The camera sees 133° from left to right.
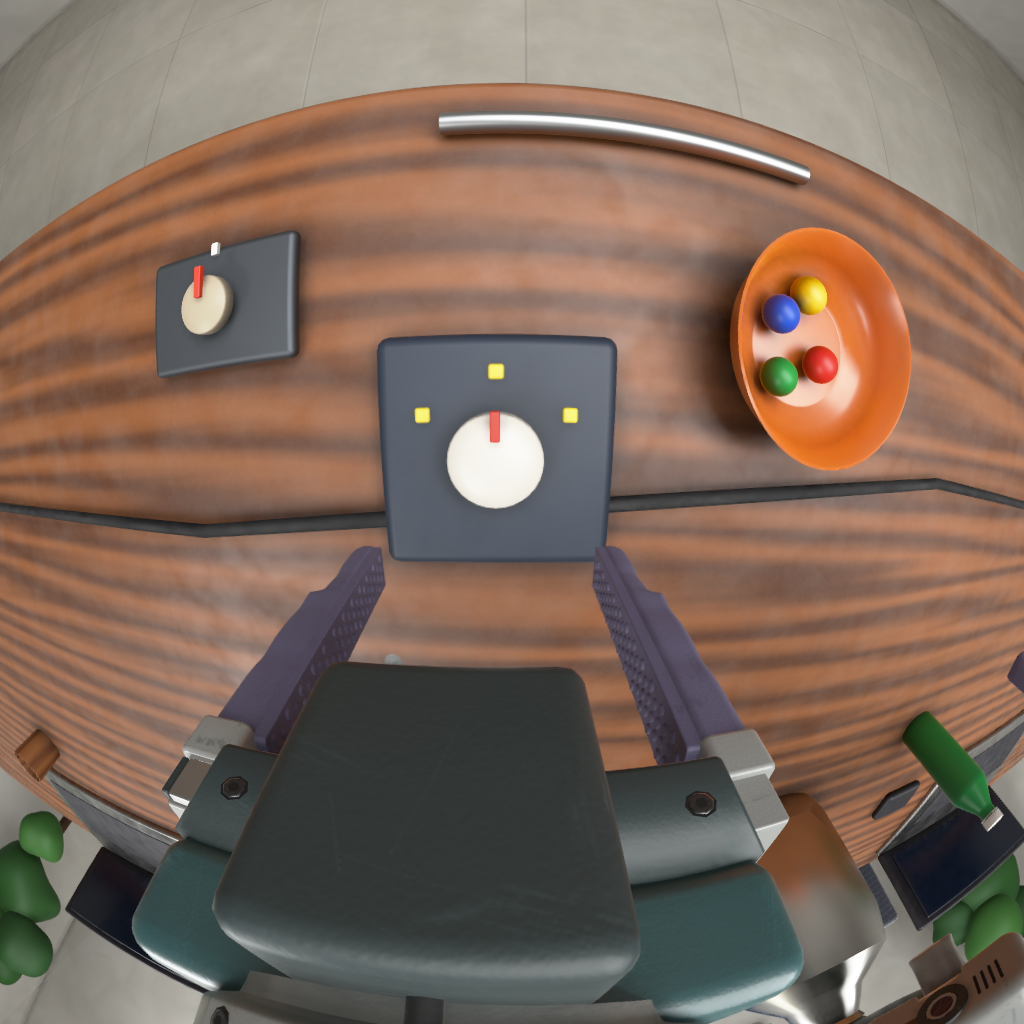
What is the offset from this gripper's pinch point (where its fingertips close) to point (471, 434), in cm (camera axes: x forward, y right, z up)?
(9.2, -1.5, 6.7)

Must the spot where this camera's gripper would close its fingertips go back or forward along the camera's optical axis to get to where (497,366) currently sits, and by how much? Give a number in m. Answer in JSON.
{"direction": "forward", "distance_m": 0.099}

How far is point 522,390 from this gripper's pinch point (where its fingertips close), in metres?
0.146

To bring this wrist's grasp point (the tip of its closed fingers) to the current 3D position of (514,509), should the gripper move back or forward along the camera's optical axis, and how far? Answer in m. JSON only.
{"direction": "forward", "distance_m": 0.132}

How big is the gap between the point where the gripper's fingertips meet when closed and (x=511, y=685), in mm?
123

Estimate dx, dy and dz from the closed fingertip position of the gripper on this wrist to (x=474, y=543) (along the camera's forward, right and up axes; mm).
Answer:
(140, -17, -1)

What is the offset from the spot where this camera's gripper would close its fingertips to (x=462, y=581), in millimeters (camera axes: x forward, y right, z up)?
(170, -29, -33)

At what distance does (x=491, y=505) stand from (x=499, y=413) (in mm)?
59

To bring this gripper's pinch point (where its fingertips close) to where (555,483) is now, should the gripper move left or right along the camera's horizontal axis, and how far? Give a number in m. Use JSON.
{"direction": "right", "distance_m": 0.038}

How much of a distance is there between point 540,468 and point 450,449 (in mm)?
56

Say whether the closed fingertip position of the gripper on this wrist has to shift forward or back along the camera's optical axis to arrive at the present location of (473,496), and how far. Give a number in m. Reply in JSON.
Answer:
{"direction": "forward", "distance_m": 0.105}

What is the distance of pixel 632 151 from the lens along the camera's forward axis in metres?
0.233

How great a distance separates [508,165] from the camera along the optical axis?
0.239 m

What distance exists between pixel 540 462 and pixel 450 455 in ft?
0.180

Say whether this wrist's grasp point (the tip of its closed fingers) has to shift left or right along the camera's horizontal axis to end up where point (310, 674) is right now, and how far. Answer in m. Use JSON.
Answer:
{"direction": "left", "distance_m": 0.040}

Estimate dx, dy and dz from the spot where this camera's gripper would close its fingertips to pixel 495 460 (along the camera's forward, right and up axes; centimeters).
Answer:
(9.5, -0.1, 5.2)

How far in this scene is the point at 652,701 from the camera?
9.1 cm

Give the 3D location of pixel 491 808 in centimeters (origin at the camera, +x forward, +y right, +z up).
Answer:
(3.0, -0.2, -2.4)

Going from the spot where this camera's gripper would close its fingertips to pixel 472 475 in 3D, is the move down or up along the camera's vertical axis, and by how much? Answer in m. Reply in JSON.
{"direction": "up", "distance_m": 0.043}

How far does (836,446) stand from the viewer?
26.9 cm
